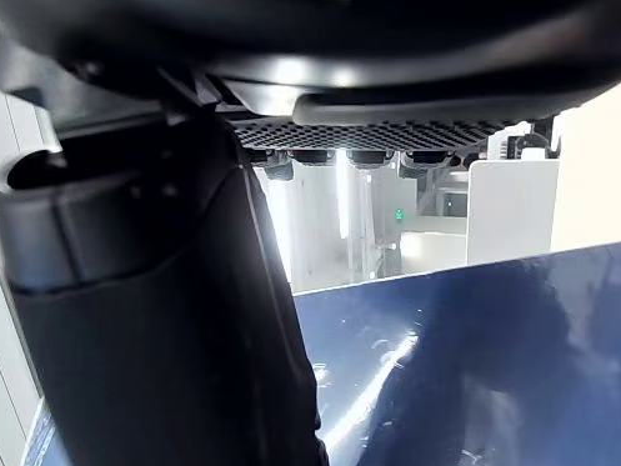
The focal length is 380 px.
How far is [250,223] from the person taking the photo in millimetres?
66

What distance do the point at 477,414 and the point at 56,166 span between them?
0.13 m

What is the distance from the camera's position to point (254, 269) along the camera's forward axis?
0.07 metres

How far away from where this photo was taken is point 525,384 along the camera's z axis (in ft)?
0.40

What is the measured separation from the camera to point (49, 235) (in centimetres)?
4.8

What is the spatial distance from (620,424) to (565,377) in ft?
0.06

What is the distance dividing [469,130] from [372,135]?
0.061 ft

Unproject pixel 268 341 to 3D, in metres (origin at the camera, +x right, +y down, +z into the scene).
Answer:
(-0.008, 0.019, 0.066)

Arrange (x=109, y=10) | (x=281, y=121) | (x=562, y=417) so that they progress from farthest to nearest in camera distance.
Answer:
1. (x=562, y=417)
2. (x=281, y=121)
3. (x=109, y=10)

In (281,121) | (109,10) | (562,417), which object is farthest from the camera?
(562,417)

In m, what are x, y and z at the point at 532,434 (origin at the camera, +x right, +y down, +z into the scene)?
(0.068, 0.061, 0.112)

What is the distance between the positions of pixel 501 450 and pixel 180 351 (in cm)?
10.8

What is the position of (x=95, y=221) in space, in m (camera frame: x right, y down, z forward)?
(-0.027, -0.001, 0.048)

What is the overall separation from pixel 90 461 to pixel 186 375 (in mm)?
20

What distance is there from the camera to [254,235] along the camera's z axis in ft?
0.22

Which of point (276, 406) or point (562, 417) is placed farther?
point (562, 417)

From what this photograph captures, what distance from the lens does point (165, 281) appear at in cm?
5.3

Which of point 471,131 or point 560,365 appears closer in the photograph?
point 471,131

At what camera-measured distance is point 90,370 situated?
0.05 meters

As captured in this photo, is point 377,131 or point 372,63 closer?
point 372,63

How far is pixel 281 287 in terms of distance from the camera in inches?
2.96

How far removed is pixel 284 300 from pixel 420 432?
0.08 metres

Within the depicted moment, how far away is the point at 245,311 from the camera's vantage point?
2.46 inches
